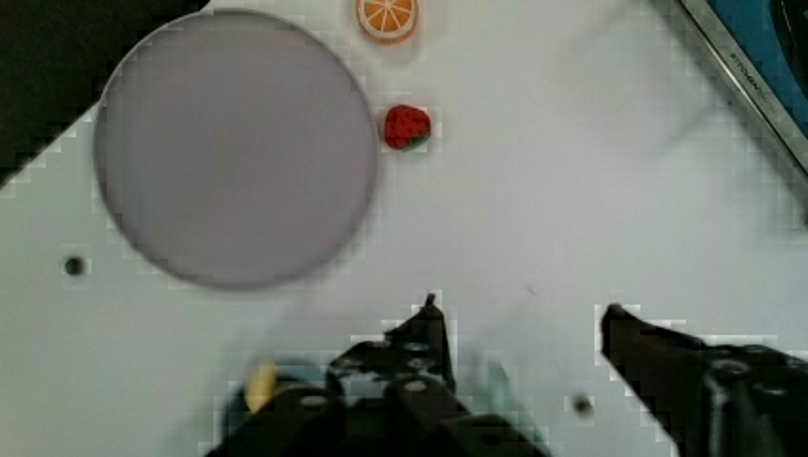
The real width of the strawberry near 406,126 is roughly 4.3 centimeters.
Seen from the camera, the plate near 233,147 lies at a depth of 52.0 centimeters.
